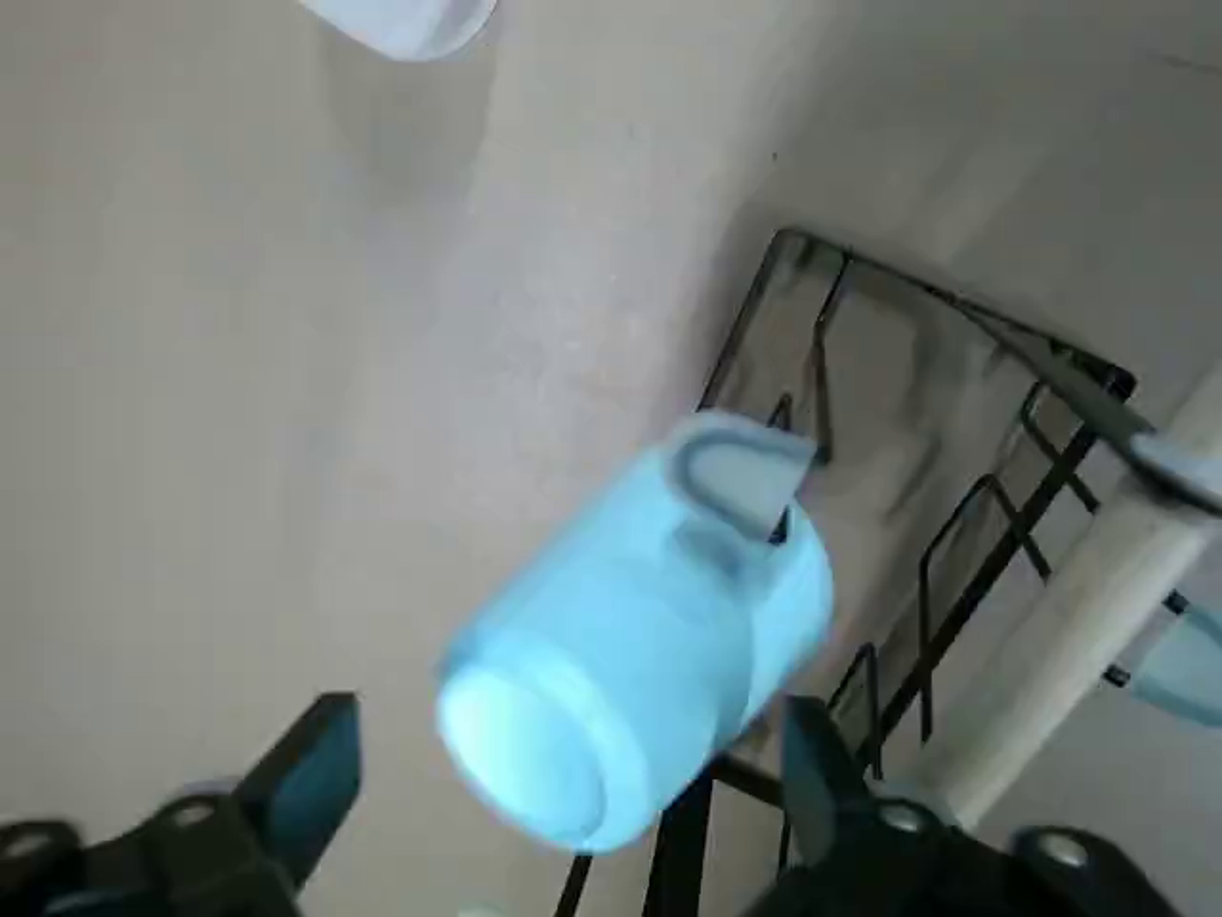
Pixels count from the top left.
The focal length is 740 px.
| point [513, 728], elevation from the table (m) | 0.176 |
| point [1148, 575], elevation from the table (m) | 0.181 |
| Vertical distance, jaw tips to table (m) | 0.158 |
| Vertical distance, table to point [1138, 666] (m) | 0.158 |
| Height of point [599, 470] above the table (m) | 0.000 |
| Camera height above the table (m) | 0.285 |
